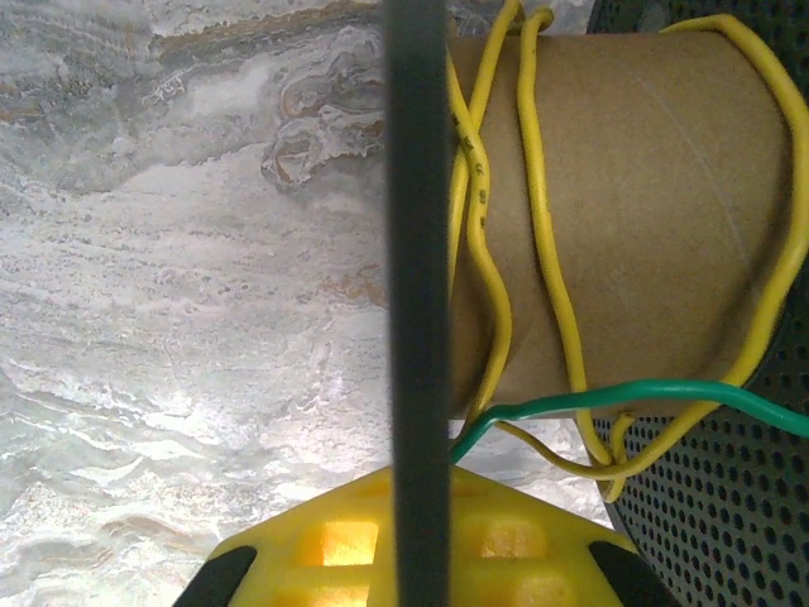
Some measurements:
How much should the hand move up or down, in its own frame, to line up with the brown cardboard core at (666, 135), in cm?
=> up by 6 cm
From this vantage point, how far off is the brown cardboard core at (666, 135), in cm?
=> 10 cm
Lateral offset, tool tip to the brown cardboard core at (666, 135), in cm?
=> right by 5 cm
